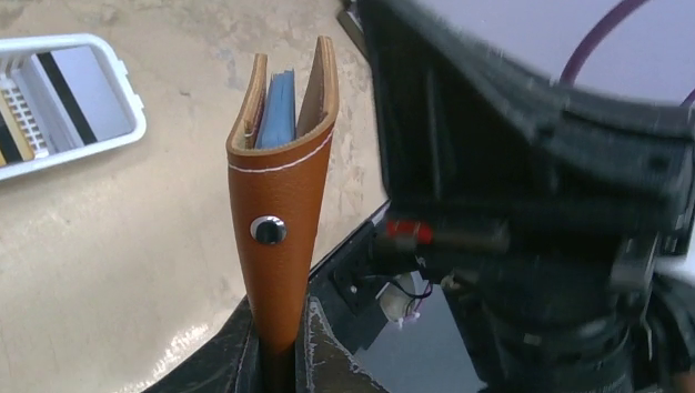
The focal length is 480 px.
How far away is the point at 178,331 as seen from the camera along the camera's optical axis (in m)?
0.449

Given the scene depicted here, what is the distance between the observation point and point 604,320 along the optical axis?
0.188m

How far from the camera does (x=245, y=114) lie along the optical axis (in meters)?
0.098

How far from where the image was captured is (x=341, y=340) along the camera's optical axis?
59.1cm

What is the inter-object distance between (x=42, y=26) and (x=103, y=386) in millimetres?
338

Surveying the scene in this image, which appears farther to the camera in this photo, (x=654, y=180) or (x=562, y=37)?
(x=562, y=37)

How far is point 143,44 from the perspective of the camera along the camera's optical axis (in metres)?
0.509

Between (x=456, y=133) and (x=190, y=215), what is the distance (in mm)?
377

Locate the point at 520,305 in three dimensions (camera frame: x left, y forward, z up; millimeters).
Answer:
(-67, 189, -43)

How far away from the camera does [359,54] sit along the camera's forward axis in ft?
2.627

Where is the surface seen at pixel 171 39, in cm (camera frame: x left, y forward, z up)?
(20.1, 53.8, 17.9)

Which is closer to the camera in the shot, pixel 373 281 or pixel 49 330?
pixel 49 330

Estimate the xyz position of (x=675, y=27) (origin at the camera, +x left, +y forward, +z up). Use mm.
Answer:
(-408, 637, 210)

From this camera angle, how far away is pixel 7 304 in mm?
352

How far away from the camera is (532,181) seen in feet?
0.557

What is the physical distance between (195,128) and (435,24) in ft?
1.344

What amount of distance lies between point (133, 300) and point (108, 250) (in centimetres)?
5.2

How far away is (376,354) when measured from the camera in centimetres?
63.1

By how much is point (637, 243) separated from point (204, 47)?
20.89 inches

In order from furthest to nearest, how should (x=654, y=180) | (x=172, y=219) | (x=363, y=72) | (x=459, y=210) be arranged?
(x=363, y=72) → (x=172, y=219) → (x=459, y=210) → (x=654, y=180)

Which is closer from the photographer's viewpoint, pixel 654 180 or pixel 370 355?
pixel 654 180

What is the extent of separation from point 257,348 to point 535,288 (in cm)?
12.2

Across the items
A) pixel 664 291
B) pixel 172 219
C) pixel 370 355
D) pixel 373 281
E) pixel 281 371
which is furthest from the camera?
pixel 373 281
